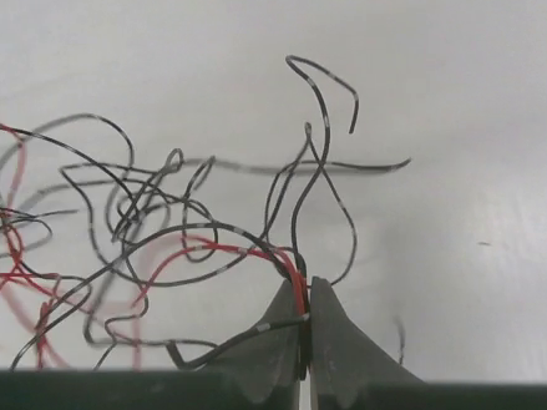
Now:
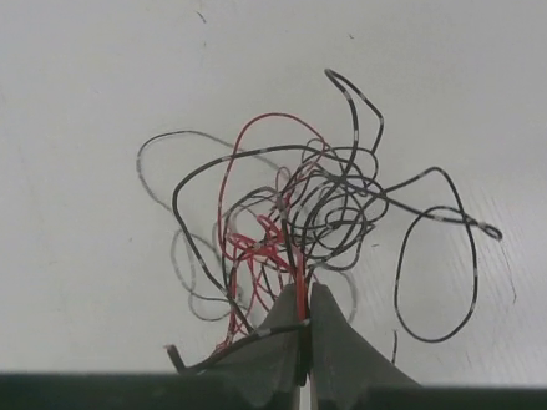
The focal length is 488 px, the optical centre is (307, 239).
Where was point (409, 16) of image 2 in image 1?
out of view
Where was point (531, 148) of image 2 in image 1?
out of view
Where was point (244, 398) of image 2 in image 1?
on the gripper
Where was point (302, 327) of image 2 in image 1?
on the gripper
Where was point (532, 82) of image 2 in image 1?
out of view
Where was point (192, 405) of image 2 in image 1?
on the gripper
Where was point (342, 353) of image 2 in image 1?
on the gripper
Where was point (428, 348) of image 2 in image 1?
out of view
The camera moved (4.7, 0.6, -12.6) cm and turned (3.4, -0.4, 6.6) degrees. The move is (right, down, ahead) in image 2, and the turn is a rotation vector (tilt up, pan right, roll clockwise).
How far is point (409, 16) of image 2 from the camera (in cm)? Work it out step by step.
Match in image 1: out of view, so can't triangulate
Estimated depth ≈ 37.1 cm
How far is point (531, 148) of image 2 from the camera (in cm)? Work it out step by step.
Match in image 1: out of view, so can't triangulate
Estimated depth ≈ 34.8 cm
